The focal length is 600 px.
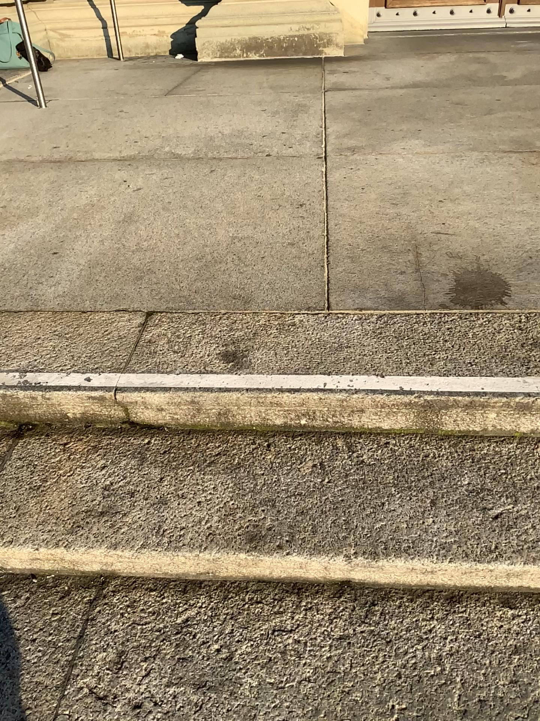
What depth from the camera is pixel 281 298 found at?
1609 mm

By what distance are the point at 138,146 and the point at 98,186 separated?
0.57 metres

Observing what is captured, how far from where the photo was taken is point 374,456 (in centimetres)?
130

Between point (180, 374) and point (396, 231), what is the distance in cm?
97

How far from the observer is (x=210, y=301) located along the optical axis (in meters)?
1.62

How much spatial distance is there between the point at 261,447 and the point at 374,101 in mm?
2881

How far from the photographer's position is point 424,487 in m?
1.23

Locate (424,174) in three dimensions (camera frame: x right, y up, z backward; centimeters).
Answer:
(63, 72, -240)

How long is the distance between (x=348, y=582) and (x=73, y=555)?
1.78 ft

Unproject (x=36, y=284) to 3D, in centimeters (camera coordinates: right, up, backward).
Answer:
(-67, 20, -173)

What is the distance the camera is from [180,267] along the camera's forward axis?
1784 millimetres

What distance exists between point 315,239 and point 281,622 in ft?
3.83

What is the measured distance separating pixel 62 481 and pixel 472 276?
1.19 m

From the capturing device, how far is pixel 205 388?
1312 mm

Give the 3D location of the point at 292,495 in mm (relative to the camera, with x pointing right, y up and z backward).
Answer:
(49, -293, -1225)

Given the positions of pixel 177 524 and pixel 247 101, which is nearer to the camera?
pixel 177 524

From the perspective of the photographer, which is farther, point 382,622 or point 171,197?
point 171,197

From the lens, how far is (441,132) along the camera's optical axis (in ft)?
9.61

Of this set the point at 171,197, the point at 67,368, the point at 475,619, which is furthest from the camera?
the point at 171,197

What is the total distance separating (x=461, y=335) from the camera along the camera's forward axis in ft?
4.70

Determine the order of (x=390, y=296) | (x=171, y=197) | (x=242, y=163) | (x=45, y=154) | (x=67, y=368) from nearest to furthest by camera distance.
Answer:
(x=67, y=368), (x=390, y=296), (x=171, y=197), (x=242, y=163), (x=45, y=154)

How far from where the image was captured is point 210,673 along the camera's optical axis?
106 cm

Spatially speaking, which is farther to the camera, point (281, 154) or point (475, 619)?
point (281, 154)
